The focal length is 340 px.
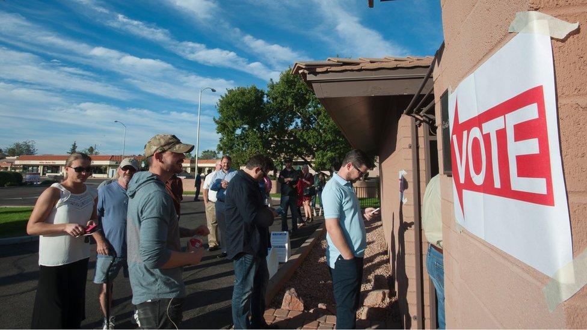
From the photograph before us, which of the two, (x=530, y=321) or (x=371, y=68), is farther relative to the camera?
(x=371, y=68)

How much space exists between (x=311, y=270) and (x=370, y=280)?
0.98 meters

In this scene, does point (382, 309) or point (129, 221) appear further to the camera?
point (382, 309)

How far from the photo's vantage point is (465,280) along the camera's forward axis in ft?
5.36

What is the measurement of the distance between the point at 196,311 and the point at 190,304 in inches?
10.9

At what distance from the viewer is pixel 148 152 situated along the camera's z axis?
7.67ft

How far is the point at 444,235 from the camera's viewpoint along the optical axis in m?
2.11

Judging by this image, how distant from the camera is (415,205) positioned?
3.46m

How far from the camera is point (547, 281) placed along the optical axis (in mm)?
902

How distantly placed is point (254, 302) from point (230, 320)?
788 mm

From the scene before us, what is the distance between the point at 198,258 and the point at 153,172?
0.67 meters

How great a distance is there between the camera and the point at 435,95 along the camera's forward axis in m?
2.28

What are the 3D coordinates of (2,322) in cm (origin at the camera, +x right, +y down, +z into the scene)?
(-320, 173, 369)

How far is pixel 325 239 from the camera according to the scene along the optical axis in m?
8.09

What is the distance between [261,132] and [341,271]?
23.2 metres

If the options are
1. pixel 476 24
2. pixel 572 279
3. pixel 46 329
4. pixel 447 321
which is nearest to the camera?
pixel 572 279

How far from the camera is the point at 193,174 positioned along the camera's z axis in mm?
60750

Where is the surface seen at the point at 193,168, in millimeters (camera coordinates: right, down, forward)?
(-23670, 853, 79438)

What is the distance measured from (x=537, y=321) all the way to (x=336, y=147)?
74.2 ft

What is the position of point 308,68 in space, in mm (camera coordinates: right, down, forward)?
(152, -955, 3336)

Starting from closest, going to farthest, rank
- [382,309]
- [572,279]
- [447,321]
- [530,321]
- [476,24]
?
[572,279]
[530,321]
[476,24]
[447,321]
[382,309]

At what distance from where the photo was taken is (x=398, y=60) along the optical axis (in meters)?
3.28

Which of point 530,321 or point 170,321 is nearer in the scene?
point 530,321
